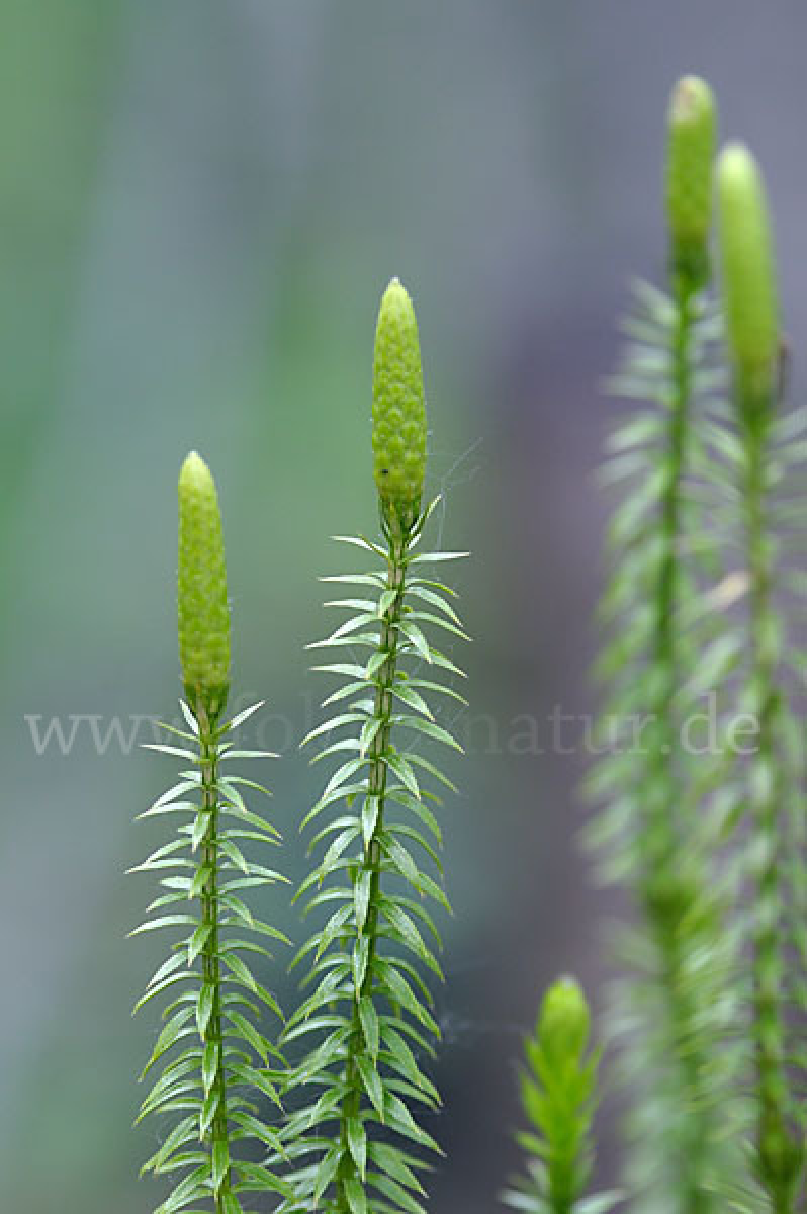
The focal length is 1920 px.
1. What depth would a depth sensor at the camera report for the club moss plant at column 211, row 909?
21.0 centimeters
2. What depth would a depth sensor at the camera report for the yellow-green cone at column 747, row 276?
18.8 centimeters
3. What depth would a depth sensor at the camera report for the green stem at column 769, row 832?
20.9 centimeters
4. What depth would a depth sensor at the camera report for the spot at column 660, row 802?
24.8 centimeters
5. What depth would a depth sensor at the camera report for the spot at column 666, row 583?
23.9 centimeters
6. What depth would a depth sensor at the camera report for the spot at column 783, row 745?
20.9 centimeters
7. Please compute the straight-line distance between the yellow-green cone at column 747, row 276 and the club moss plant at column 211, row 909.
8.8 centimeters
